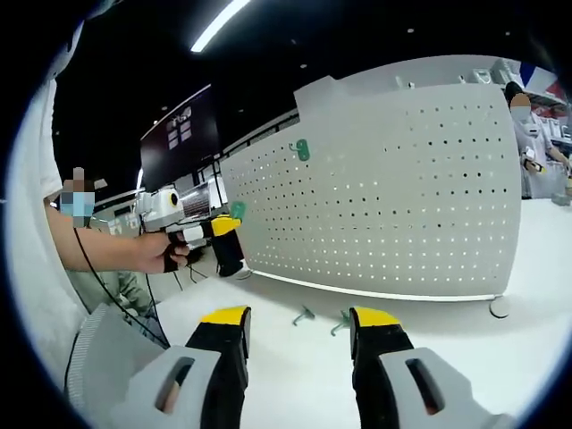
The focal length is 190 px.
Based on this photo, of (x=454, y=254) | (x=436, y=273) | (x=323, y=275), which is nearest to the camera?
(x=454, y=254)

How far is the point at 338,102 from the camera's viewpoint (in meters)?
2.439

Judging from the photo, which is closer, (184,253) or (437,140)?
(437,140)

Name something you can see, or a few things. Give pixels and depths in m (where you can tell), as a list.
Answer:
- plate (402, 197): 0.269 m
- white table (465, 357)

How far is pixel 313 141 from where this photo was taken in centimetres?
33.5

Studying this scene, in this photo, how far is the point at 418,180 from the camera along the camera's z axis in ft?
0.803

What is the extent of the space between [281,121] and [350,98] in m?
1.773

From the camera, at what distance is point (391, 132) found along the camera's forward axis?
24.7cm

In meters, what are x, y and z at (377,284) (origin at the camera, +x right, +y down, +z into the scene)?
(0.162, 0.130, 0.340)

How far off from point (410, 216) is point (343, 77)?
124.72 inches

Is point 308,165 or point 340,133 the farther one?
point 308,165

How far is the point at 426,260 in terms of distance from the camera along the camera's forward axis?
0.267 m

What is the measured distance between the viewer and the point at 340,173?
32.4cm

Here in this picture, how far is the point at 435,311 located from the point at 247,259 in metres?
0.552

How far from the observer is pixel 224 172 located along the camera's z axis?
21.22 inches

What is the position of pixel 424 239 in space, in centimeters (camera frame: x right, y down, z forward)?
(21.3, 3.2, 26.2)

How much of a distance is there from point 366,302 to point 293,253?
0.686 feet

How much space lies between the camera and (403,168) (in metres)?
0.254
